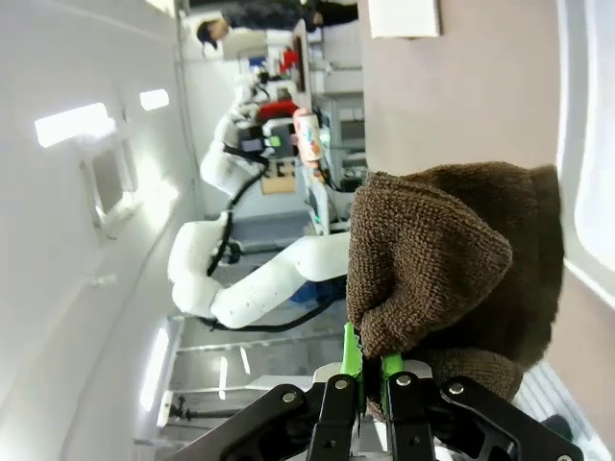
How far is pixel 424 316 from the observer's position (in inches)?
4.00

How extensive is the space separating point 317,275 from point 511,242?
0.710 metres

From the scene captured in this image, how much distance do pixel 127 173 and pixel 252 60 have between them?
321.7cm

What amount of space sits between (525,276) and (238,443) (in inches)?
4.63

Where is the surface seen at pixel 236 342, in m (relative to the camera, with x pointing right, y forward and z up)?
(-0.750, 3.866, -1.159)

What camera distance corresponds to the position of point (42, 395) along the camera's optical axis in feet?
4.736

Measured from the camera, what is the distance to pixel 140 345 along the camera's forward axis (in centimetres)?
287.9

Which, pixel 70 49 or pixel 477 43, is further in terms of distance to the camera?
pixel 70 49

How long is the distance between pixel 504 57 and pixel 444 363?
385mm

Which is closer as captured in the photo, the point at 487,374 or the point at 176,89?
the point at 487,374

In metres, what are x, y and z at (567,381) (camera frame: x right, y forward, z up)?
(0.287, 0.280, -0.152)

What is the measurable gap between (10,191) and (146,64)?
116.71 inches

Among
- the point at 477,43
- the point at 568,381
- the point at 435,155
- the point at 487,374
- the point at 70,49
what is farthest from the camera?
the point at 70,49

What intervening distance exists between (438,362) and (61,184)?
2.556m

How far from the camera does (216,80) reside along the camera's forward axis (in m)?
5.249

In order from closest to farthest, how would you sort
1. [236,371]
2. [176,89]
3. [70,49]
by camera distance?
[70,49], [236,371], [176,89]

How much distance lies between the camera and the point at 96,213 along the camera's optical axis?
8.069ft

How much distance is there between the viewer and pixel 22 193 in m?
1.556

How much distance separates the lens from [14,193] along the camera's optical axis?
1.486m

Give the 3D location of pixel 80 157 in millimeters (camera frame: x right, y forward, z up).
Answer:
(-1690, 2251, 635)

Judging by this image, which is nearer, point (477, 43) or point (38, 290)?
point (477, 43)

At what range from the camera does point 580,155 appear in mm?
242

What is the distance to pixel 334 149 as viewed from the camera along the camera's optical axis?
220.9cm
